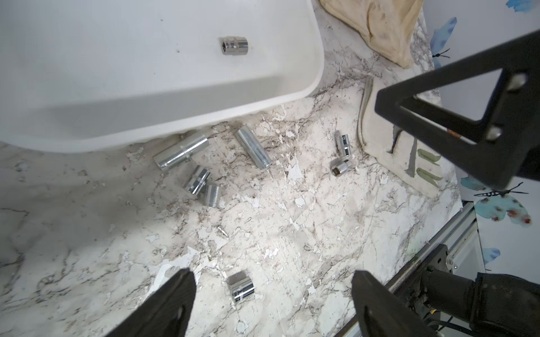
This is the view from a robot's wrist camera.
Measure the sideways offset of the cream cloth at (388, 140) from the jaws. right by 21.0 centimetres
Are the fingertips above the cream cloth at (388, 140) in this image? no
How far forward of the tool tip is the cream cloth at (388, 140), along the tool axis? approx. 26.6 centimetres
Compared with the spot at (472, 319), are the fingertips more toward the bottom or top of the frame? top
